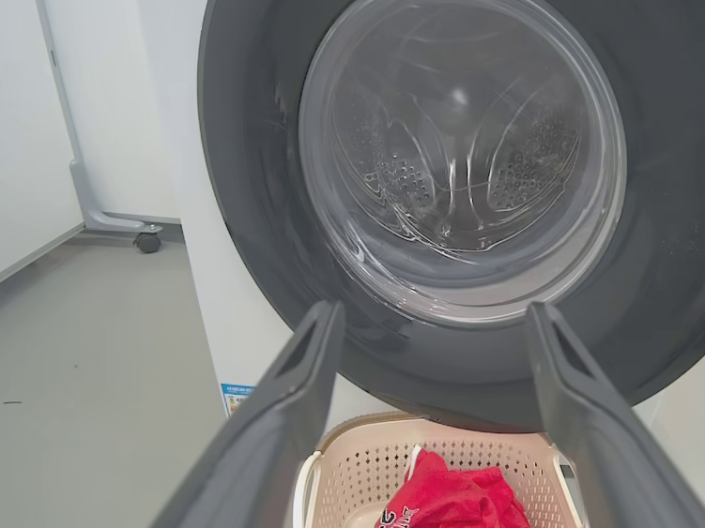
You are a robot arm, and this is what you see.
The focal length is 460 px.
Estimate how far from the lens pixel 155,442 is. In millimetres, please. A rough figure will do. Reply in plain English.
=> The depth of pixel 155,442 is 650 millimetres.
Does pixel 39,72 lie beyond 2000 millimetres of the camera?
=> Nope
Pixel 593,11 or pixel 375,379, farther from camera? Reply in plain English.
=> Comparing pixel 375,379 and pixel 593,11, the more distant object is pixel 375,379.
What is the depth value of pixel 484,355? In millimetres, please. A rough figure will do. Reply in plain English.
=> Pixel 484,355 lies at roughly 366 millimetres from the camera.
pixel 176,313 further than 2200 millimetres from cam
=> Nope
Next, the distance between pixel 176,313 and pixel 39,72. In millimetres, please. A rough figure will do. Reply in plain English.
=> A straight line from pixel 176,313 to pixel 39,72 would be 590 millimetres long.
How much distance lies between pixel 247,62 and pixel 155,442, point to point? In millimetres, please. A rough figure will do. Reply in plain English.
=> A straight line from pixel 247,62 to pixel 155,442 would be 499 millimetres long.
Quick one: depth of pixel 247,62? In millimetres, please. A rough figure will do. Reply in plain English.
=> From the viewpoint of this photo, pixel 247,62 is 399 millimetres away.
